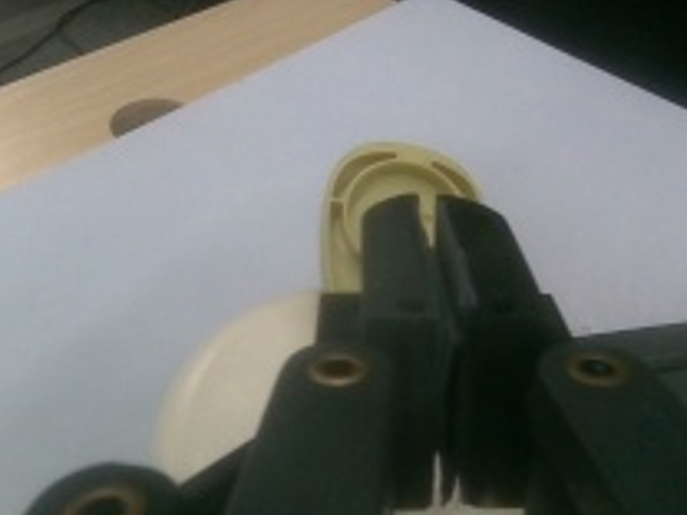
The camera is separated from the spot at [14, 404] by 0.25 meters.
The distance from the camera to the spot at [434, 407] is 0.08 meters.
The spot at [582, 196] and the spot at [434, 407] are 0.33 meters apart.
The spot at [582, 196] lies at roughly 0.38 meters from the camera.
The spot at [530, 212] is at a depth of 0.37 meters.
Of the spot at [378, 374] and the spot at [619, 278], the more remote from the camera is the spot at [619, 278].
